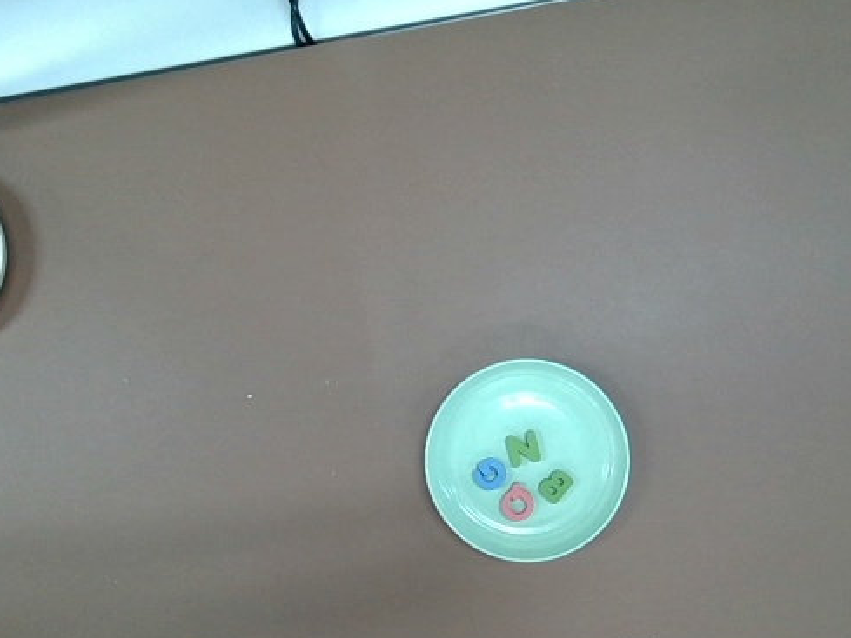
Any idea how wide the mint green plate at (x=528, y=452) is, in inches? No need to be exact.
8 in

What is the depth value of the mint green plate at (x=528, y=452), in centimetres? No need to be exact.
68 cm

